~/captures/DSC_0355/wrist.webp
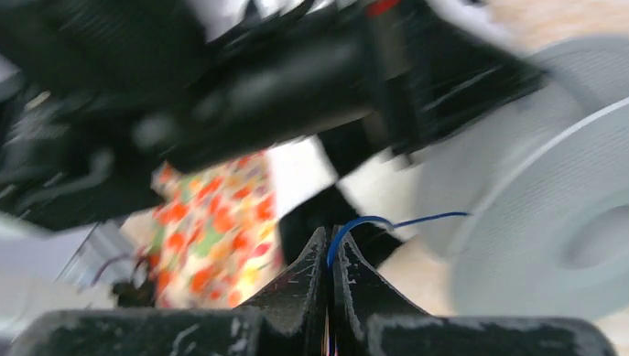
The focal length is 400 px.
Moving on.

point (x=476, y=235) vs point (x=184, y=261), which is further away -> point (x=184, y=261)
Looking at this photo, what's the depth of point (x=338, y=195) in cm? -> 42.0 centimeters
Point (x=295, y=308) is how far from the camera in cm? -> 7.5 centimeters
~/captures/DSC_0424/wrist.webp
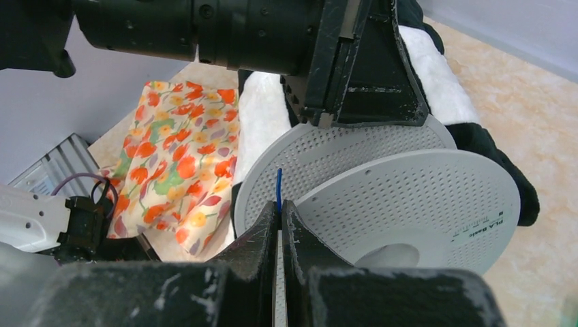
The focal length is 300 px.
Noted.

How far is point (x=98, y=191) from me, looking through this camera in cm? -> 54.6 centimeters
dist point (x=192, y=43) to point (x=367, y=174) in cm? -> 10.8 centimeters
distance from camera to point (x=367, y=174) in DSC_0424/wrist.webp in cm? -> 15.3 centimeters
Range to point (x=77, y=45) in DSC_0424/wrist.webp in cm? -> 56.3 centimeters
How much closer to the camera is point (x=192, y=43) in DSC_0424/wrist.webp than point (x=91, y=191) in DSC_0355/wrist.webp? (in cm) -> 4.4 centimeters
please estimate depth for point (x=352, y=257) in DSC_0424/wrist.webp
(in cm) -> 18.8 centimeters
